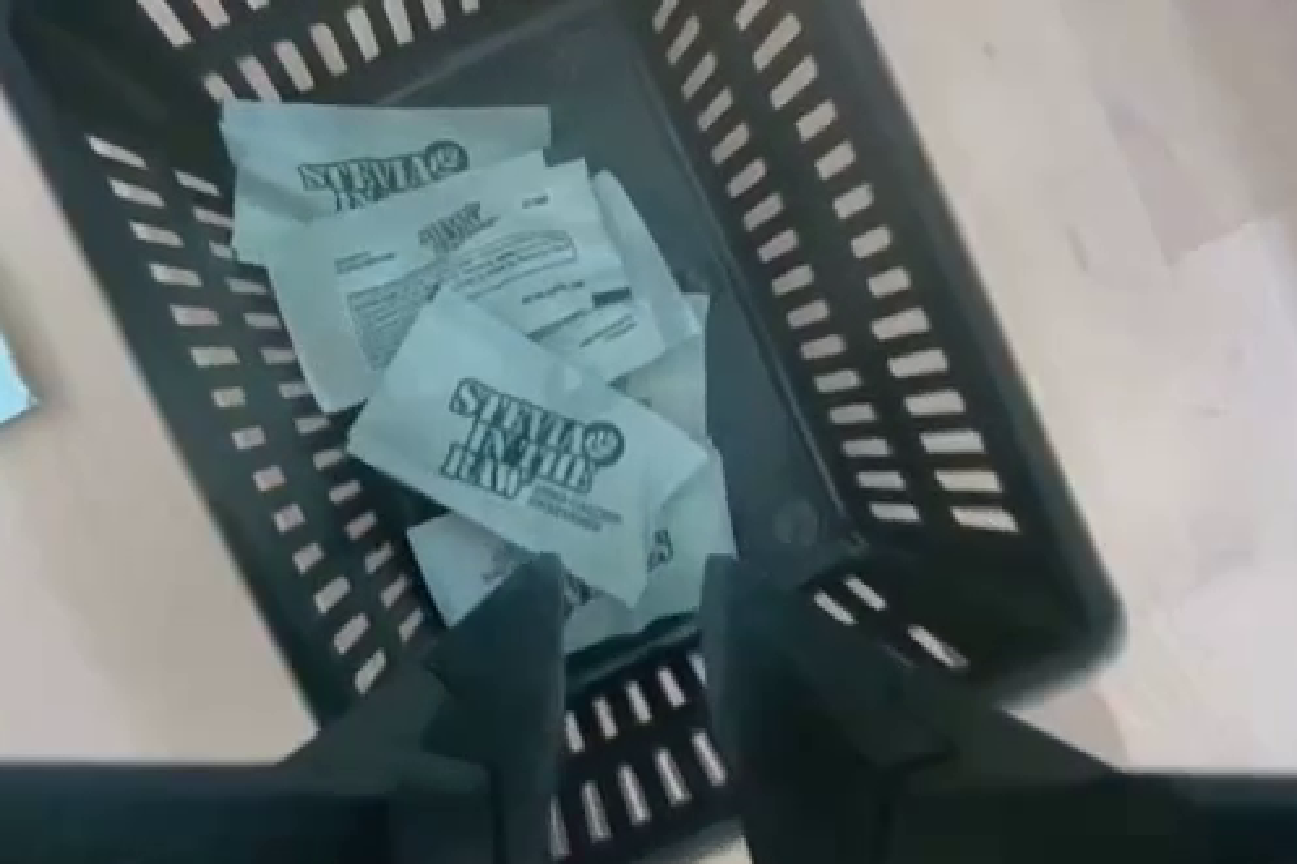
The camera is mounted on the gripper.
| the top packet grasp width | 0.035 m. |
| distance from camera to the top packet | 0.160 m. |
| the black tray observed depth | 0.143 m. |
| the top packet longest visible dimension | 0.061 m. |
